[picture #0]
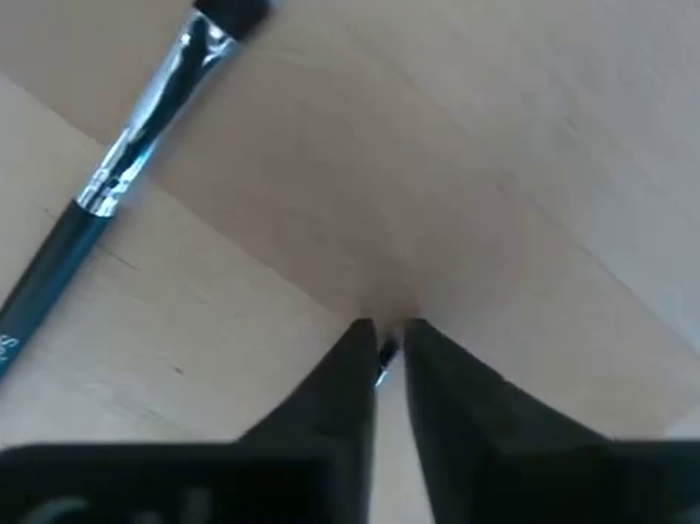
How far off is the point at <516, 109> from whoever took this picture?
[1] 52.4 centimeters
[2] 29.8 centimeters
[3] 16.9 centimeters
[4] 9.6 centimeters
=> [4]
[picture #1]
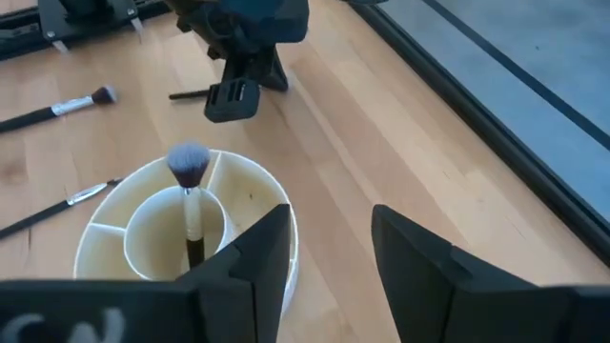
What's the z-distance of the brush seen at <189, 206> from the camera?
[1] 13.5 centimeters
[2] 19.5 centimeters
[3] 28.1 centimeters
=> [2]
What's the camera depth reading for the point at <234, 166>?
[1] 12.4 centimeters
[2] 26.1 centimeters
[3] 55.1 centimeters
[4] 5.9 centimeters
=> [2]
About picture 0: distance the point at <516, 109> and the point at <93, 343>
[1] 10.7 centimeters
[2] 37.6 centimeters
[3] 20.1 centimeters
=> [1]
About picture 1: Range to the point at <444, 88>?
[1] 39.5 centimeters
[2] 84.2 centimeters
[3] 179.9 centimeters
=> [1]
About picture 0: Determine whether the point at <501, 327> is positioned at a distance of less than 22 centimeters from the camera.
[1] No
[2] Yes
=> [2]
